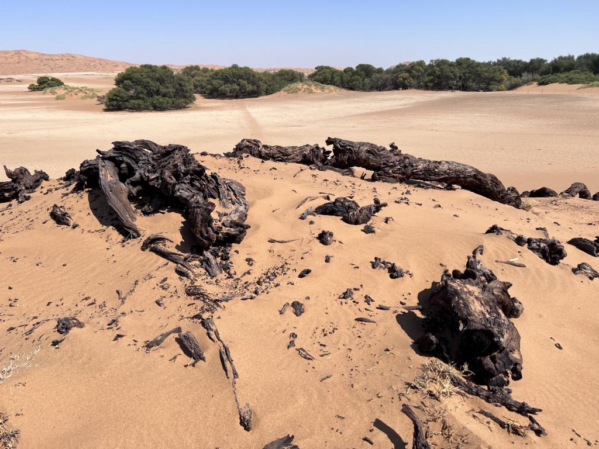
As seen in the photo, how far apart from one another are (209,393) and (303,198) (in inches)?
182

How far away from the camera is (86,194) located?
25.1 feet

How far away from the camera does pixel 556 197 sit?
10.5 metres

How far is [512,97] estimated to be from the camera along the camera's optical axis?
1591 inches

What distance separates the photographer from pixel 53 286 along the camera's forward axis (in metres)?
5.58

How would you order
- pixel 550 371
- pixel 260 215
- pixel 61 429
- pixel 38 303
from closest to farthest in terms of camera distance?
pixel 61 429, pixel 550 371, pixel 38 303, pixel 260 215

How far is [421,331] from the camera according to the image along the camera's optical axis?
14.6 feet

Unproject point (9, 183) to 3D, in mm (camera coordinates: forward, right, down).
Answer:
(9062, -7057, -988)

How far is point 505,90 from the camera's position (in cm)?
5372

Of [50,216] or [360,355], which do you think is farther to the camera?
[50,216]

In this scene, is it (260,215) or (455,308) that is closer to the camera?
(455,308)

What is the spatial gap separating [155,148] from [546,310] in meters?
7.43

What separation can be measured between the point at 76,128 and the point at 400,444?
28.8 metres

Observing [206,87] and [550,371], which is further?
[206,87]

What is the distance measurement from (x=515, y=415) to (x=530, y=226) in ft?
16.4

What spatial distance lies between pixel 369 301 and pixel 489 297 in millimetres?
1421

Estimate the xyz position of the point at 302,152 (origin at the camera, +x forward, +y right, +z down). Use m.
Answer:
(10.73, 0.08, -2.08)

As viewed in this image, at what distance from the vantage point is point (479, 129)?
2491 cm

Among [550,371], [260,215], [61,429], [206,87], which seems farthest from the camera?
[206,87]

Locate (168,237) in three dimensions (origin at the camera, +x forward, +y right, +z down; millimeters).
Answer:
(6137, -2161, 217)

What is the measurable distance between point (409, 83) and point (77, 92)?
4728 cm

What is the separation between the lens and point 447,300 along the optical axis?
423cm

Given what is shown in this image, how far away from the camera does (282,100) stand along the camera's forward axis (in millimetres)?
47844
